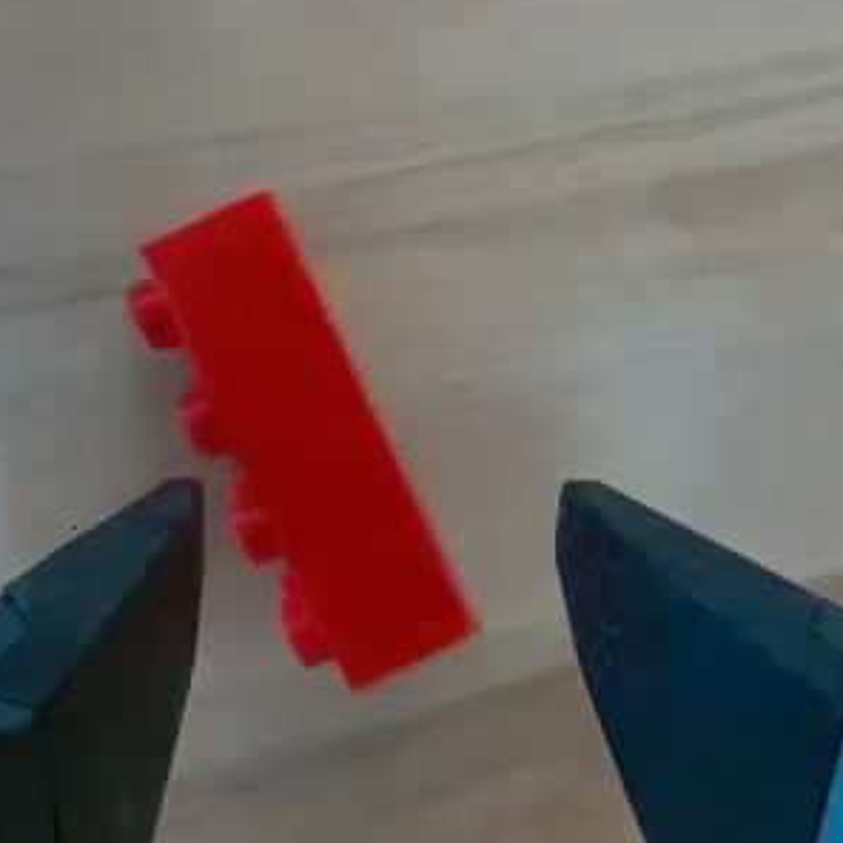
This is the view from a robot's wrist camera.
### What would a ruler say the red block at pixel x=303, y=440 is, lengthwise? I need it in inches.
3 inches

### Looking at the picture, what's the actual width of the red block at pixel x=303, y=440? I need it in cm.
2 centimetres

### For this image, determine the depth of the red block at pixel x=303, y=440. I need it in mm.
125 millimetres

